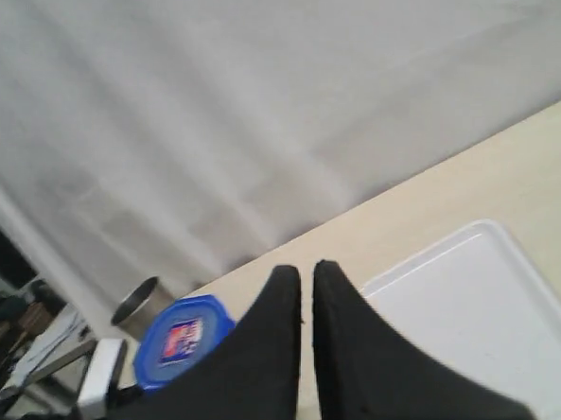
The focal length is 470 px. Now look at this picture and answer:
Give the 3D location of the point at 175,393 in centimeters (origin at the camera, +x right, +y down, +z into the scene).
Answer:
(-1.4, 2.4, 6.2)

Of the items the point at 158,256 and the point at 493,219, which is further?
the point at 158,256

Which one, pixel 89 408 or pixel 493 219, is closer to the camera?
pixel 89 408

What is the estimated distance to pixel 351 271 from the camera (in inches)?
26.82

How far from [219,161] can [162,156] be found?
0.103 meters

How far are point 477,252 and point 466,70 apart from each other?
10.97 inches

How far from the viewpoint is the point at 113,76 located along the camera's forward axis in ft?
2.448

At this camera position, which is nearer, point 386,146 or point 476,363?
point 476,363

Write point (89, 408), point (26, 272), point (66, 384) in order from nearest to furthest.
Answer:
point (89, 408), point (66, 384), point (26, 272)

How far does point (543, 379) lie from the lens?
15.18 inches

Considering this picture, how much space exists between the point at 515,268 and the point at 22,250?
893 mm

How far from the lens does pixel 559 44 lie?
0.624 meters

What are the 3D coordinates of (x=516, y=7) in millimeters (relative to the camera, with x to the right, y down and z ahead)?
(310, -267, 604)

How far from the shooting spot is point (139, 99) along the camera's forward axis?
0.765 meters

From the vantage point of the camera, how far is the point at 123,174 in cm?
85.8

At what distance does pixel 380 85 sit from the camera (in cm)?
69.2

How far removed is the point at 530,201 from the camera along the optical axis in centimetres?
55.1

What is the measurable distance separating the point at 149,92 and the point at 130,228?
0.989ft

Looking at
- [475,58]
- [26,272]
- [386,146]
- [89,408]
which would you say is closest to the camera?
[89,408]

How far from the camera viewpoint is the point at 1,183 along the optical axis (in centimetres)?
91.1

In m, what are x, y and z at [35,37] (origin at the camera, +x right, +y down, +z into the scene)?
(-0.382, -0.269, 0.728)

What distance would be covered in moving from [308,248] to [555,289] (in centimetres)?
43.1

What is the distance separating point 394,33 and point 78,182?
62.0 cm
